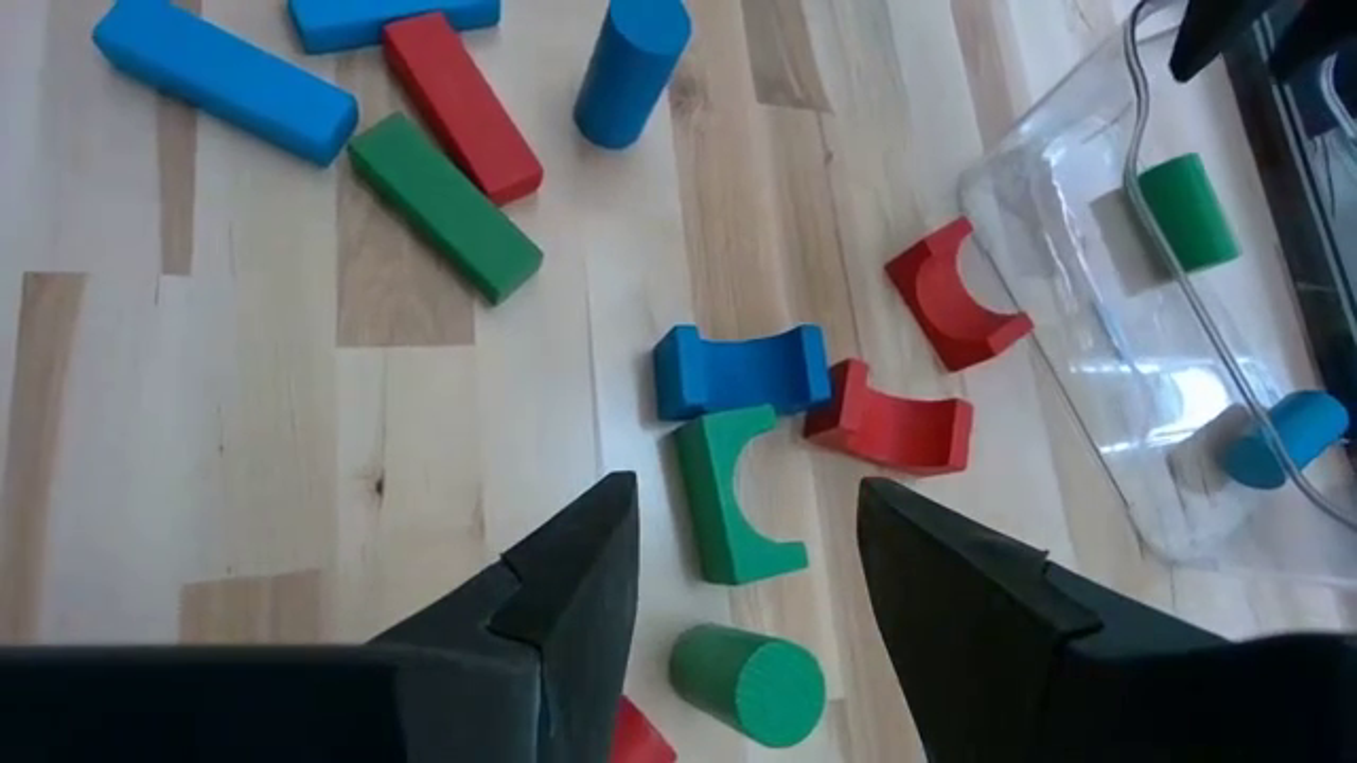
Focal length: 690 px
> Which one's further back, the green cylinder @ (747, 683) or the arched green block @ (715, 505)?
arched green block
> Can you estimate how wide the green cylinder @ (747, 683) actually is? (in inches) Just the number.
1.1
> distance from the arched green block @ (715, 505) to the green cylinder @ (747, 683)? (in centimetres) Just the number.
6.4
